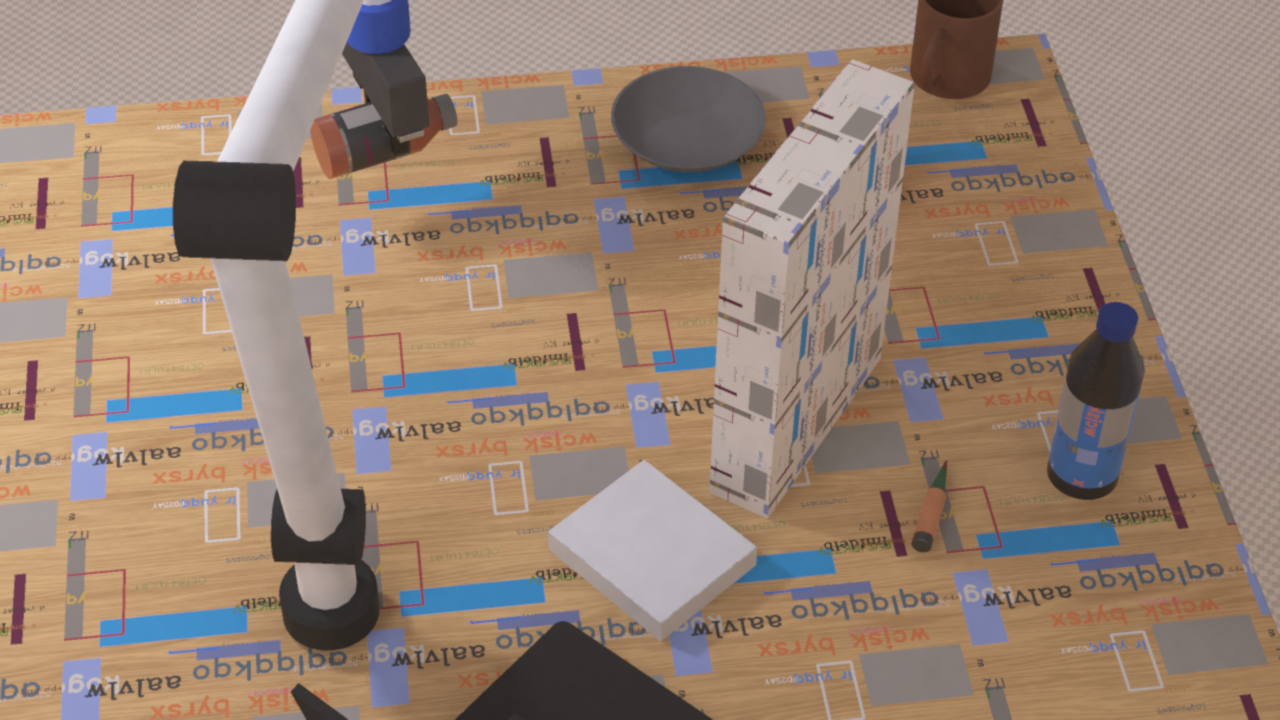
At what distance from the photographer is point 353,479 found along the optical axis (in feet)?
6.27

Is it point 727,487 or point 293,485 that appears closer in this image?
point 293,485

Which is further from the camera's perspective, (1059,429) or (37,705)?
(1059,429)

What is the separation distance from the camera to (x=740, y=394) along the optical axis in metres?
1.80

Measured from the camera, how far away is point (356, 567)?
1806 mm

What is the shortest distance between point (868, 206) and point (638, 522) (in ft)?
1.00

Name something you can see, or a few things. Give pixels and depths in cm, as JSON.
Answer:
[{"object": "bowl", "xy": [688, 118], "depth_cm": 220.9}, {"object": "bottle", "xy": [369, 137], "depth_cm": 200.0}]

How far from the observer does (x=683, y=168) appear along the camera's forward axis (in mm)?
2126

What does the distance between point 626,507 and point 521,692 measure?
7.30 inches

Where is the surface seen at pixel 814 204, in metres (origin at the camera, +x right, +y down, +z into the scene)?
(0.125, -0.111, 1.689)

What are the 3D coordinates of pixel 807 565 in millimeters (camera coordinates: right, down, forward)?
(132, 161, 1856)

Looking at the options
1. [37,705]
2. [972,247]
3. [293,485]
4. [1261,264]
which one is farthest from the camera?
[1261,264]

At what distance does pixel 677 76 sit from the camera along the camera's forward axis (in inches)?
87.51

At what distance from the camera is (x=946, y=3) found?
7.376 ft

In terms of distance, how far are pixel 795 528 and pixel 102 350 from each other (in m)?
0.61

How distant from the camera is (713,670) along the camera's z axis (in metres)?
1.79

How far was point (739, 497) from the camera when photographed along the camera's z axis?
188.7 centimetres

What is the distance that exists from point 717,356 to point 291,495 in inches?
13.56
